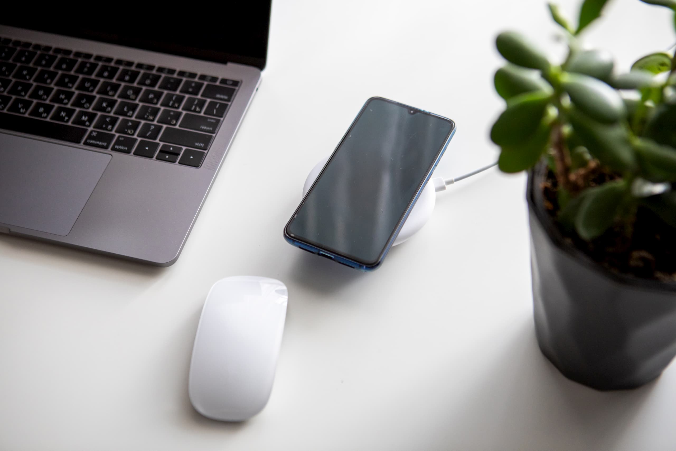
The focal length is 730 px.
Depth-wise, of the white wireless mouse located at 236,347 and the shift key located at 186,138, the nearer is the white wireless mouse.
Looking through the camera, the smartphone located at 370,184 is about 56.7 cm away.
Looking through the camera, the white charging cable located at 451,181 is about 59.1 cm away.
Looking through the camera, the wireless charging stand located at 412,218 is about 55.6 cm away.
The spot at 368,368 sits 51.5 cm from the camera.
